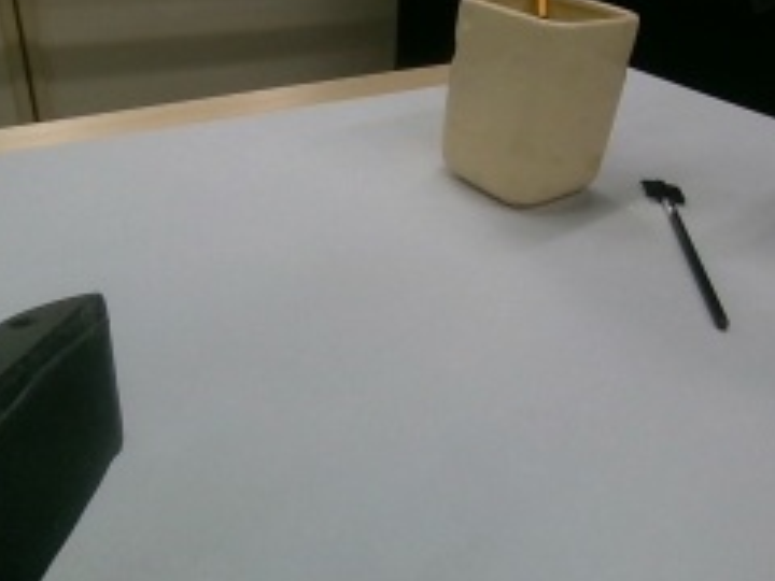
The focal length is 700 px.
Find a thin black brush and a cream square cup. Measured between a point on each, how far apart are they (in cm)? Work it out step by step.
Thin black brush: at (686, 246), depth ~ 39.4 cm
Cream square cup: at (537, 95), depth ~ 38.1 cm
Gap in the image plane ~ 11.9 cm
Depth gap = 39.4 - 38.1 = 1.3 cm
Total distance = sqrt(gap in the image plane**2 + depth gap**2) = sqrt(11.9**2 + 1.3**2) = 12.0 cm
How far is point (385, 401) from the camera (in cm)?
27.1
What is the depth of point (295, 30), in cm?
174.3
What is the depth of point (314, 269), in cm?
34.7
